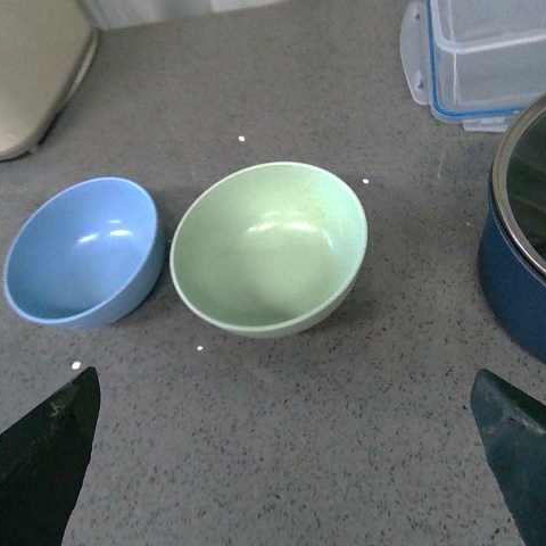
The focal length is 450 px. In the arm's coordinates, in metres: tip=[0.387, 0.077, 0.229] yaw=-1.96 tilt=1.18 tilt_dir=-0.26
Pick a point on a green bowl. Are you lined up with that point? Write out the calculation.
Green bowl: at (266, 255)
Where the gripper would land if lowered straight down: (357, 519)
Error right in the image ≈ -0.040 m
Error up in the image ≈ 0.182 m
Image right, in the arm's axes = (cos(yaw), sin(yaw)) = (cos(-1.96), sin(-1.96)) = (-0.379, -0.925)
Image up, in the arm's axes = (-sin(yaw), cos(yaw)) = (0.925, -0.379)
Move = error right × image right + error up × image up = -0.040 × (-0.379, -0.925) + 0.182 × (0.925, -0.379) = (0.184, -0.032) m
Goal = tip + move = (0.387, 0.077) + (0.184, -0.032) = (0.571, 0.045) m
Length of the move = √(0.184² + (-0.032)²) = 0.187 m
Lined up (within 0.02 m)? 0.187 ≥ 0.02, so no
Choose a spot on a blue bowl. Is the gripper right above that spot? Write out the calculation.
Blue bowl: at (84, 258)
Where the gripper would land if lowered straight down: (357, 519)
Error right in the image ≈ -0.202 m
Error up in the image ≈ 0.209 m
Image right, in the arm's axes = (cos(yaw), sin(yaw)) = (cos(-1.96), sin(-1.96)) = (-0.379, -0.925)
Image up, in the arm's axes = (-sin(yaw), cos(yaw)) = (0.925, -0.379)
Move = error right × image right + error up × image up = -0.202 × (-0.379, -0.925) + 0.209 × (0.925, -0.379) = (0.270, 0.108) m
Goal = tip + move = (0.387, 0.077) + (0.270, 0.108) = (0.657, 0.185) m
Length of the move = √(0.270² + 0.108²) = 0.291 m
Lined up (within 0.02 m)? 0.291 ≥ 0.02, so no
